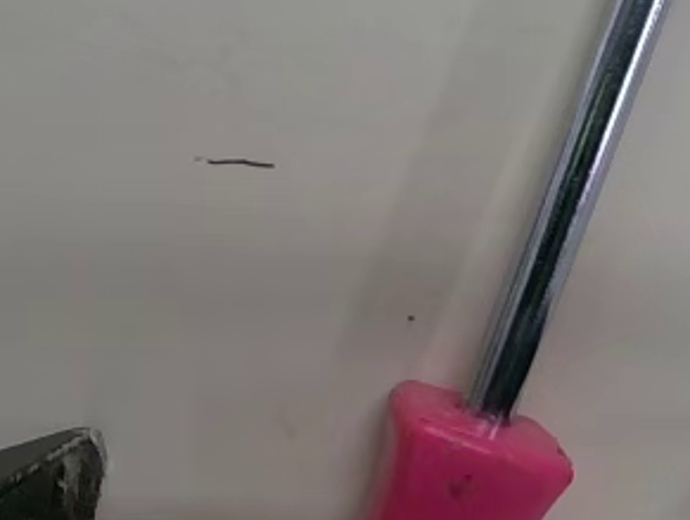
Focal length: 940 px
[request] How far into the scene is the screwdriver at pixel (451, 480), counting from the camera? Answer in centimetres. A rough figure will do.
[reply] It's about 9 centimetres away.
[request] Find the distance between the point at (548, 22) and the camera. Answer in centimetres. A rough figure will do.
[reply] Roughly 9 centimetres.
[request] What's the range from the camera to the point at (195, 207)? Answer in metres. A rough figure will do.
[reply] 0.10 metres.
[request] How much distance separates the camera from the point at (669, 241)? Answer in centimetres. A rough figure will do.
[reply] Roughly 10 centimetres from the viewpoint.
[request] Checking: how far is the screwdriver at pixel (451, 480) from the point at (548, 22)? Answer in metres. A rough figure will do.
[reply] Close to 0.04 metres.
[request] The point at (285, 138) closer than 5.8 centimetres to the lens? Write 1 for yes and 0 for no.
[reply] 0
